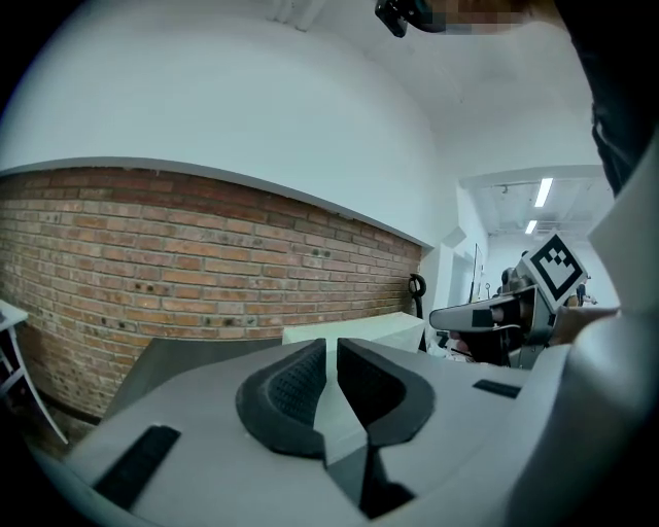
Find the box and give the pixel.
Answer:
(383, 328)

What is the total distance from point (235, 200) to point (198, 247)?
0.248m

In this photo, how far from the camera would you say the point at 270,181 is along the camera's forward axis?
20.57 inches

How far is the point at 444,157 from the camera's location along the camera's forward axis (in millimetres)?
1286

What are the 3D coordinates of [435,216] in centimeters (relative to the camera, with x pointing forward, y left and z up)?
(127.4, -98.5, 42.8)

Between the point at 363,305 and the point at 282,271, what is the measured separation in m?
0.599

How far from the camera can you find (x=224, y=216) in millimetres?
558

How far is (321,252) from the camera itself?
2.684ft

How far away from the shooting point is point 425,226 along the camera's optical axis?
45.96 inches

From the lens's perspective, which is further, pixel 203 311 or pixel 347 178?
pixel 347 178

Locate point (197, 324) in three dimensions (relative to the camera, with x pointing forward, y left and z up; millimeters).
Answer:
(508, 560, -265)

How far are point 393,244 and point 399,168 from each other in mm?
564

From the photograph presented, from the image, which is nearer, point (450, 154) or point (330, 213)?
point (330, 213)

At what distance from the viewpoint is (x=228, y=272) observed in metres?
0.579

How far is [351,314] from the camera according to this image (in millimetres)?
960

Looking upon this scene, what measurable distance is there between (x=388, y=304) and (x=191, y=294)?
1.240m

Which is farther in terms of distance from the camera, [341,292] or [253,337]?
[341,292]

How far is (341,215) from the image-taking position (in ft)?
2.859
